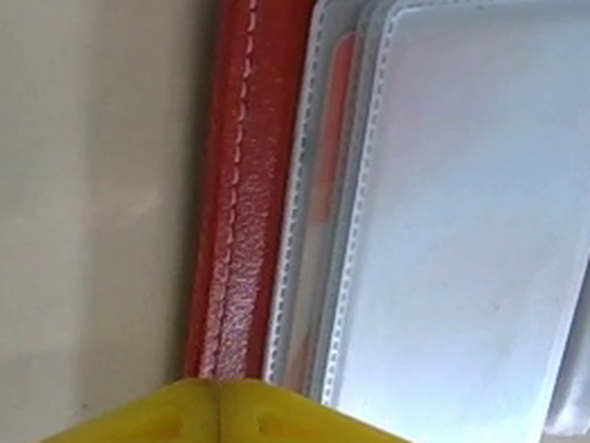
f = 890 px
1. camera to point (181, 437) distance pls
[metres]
0.080 m.
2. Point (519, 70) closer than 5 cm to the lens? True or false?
False.
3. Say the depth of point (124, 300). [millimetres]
122 mm.
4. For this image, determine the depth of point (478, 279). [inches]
5.9 in.
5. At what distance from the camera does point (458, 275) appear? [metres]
0.146 m.
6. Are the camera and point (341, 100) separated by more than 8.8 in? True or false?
False.
